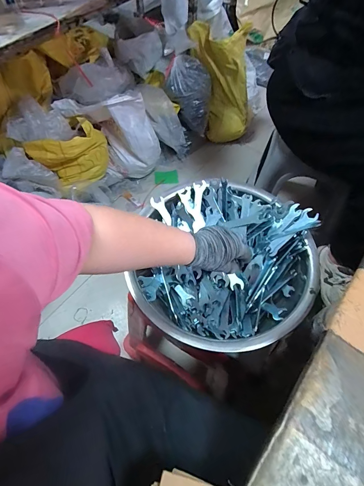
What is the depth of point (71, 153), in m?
1.135
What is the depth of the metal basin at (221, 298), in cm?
56.2
